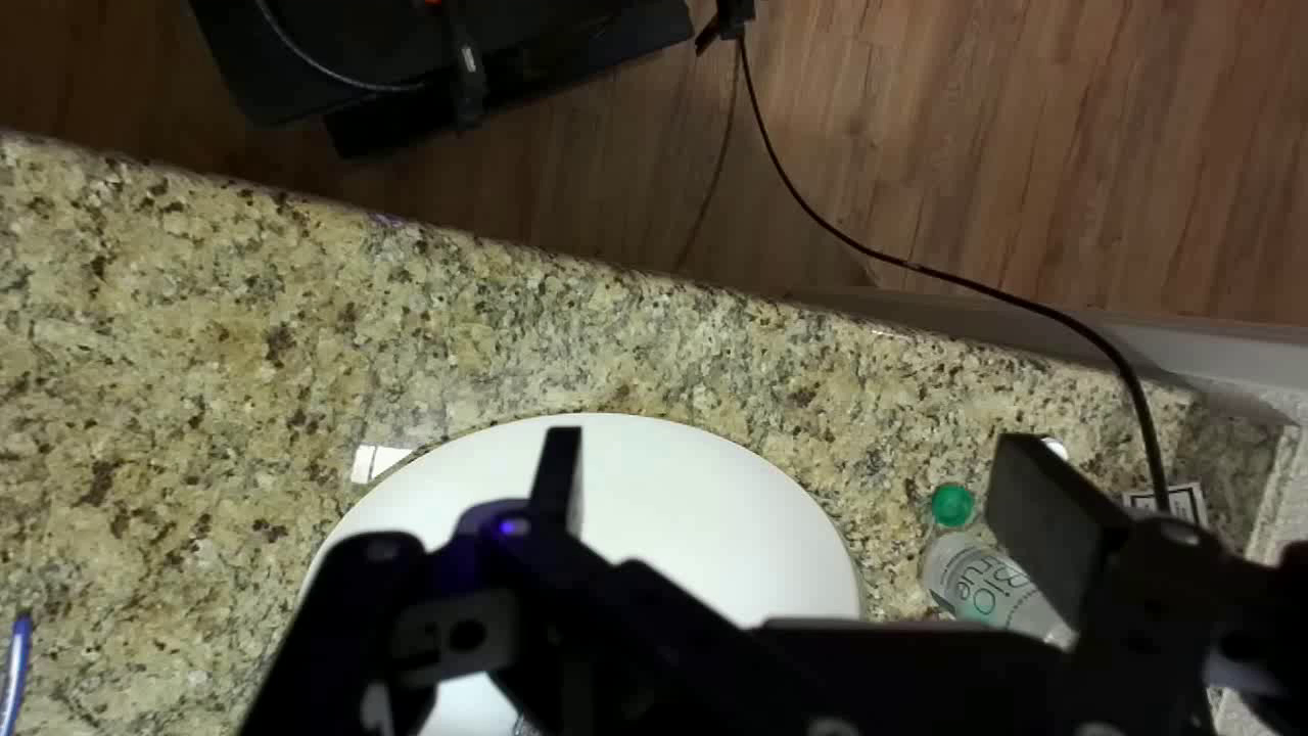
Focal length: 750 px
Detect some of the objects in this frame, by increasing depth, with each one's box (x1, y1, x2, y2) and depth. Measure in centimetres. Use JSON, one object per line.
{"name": "clear plastic bottle", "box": [923, 532, 1075, 649], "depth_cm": 54.6}
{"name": "white plate", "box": [310, 414, 861, 736], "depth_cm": 55.0}

